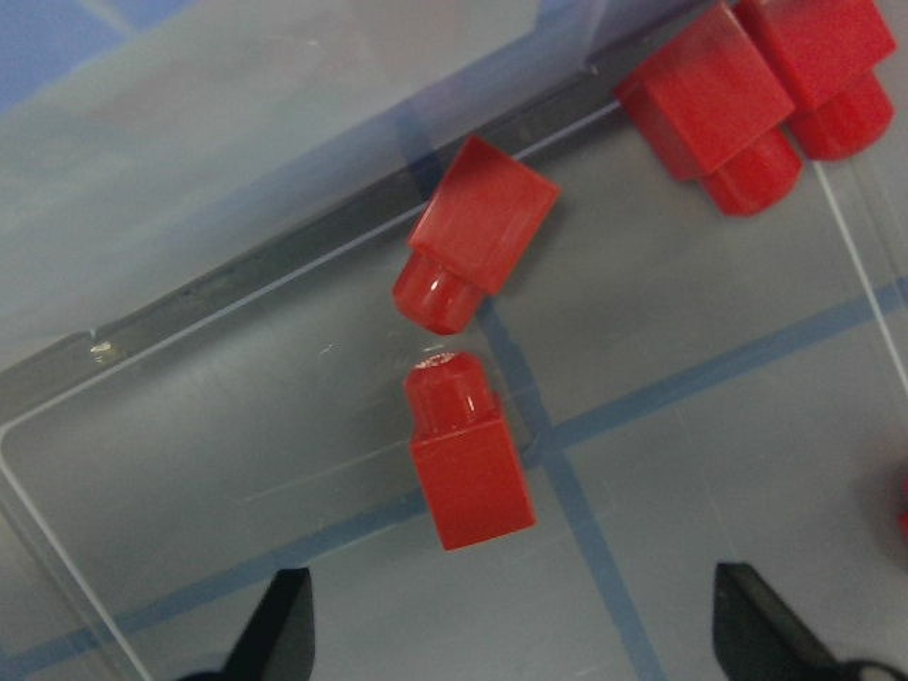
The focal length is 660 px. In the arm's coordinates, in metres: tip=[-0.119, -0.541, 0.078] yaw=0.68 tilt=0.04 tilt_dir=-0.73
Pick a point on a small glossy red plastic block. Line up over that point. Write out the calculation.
Small glossy red plastic block: at (468, 463)
Spot straight below the gripper: (498, 508)
Gap right in the picture ≈ -0.009 m
Gap up in the picture ≈ 0.015 m
Picture right, in the arm's axes = (cos(yaw), sin(yaw)) = (cos(0.68), sin(0.68)) = (0.778, 0.629)
Picture up, in the arm's axes = (-sin(yaw), cos(yaw)) = (-0.629, 0.778)
Move = gap right · picture right + gap up · picture up = -0.009 · (0.778, 0.629) + 0.015 · (-0.629, 0.778) = (-0.016, 0.006) m
Goal = tip + move = (-0.119, -0.541) + (-0.016, 0.006) = (-0.135, -0.535) m
Length of the move = √((-0.016)² + 0.006²) = 0.017 m
Lined up to begin with (within 0.02 m)? 0.017 < 0.02, so yes
